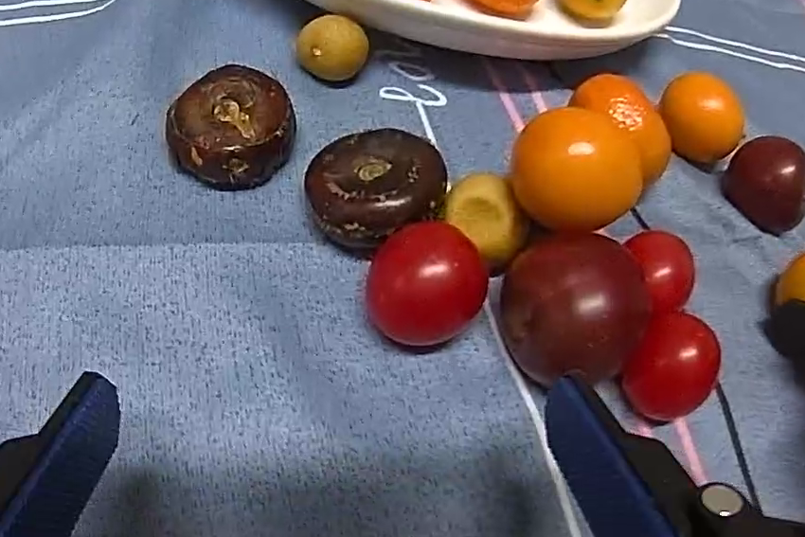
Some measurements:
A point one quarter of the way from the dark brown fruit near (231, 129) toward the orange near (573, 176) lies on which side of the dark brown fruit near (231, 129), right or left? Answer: right
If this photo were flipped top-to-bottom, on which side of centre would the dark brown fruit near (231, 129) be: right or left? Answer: left
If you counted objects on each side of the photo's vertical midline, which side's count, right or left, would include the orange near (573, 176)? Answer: right
